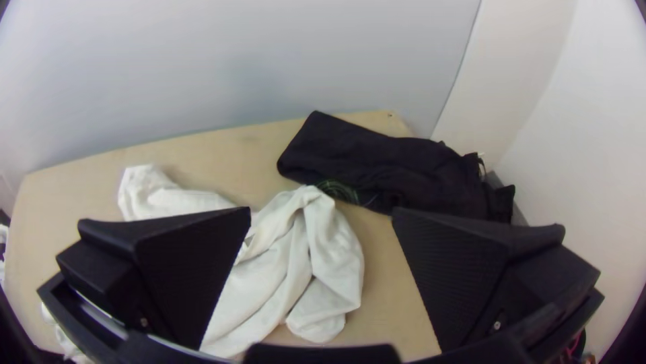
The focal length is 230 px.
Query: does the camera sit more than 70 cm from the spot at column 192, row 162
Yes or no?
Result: No
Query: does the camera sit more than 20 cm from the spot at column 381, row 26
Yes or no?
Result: Yes
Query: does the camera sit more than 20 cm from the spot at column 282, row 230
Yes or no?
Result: Yes
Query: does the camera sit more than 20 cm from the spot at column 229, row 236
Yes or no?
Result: No
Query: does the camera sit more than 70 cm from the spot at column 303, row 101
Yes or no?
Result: No
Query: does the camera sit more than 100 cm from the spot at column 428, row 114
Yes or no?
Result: No
